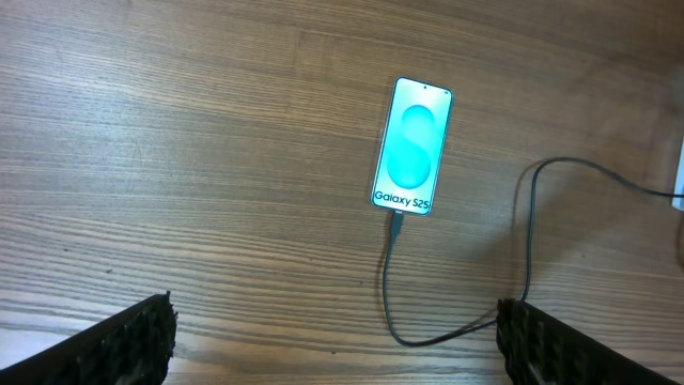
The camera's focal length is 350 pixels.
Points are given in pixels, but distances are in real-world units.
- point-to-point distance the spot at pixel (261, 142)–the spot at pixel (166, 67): 118mm.
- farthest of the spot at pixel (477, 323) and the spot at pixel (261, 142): The spot at pixel (477, 323).
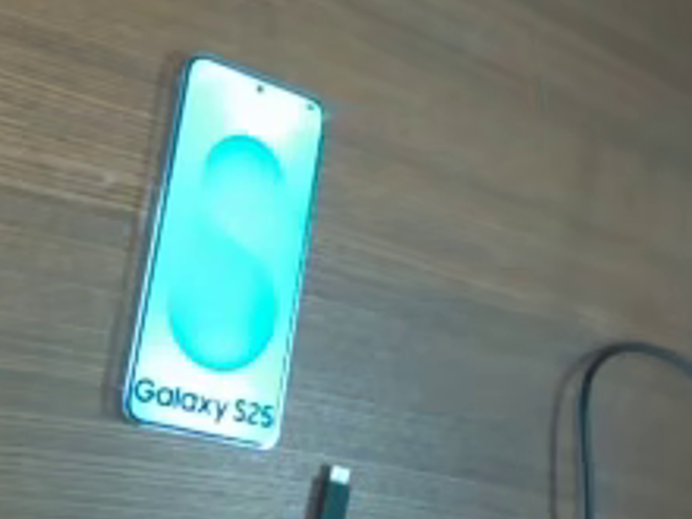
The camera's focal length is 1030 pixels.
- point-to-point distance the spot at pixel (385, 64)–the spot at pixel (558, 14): 127mm.
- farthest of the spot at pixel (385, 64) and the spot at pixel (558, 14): The spot at pixel (558, 14).
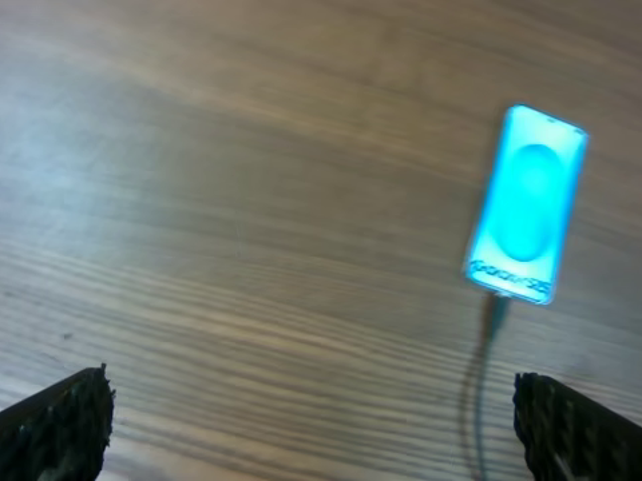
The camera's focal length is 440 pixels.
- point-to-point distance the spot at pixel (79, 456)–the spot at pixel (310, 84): 282mm.
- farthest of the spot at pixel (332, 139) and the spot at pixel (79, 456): The spot at pixel (332, 139).
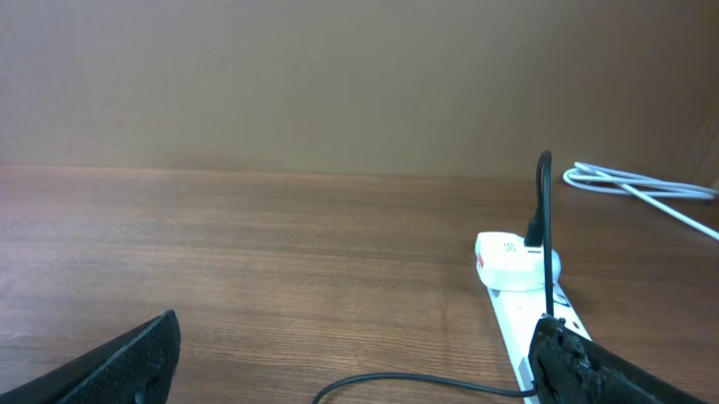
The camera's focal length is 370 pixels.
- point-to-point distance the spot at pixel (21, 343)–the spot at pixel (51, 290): 72mm.
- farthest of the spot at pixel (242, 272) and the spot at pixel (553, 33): The spot at pixel (553, 33).
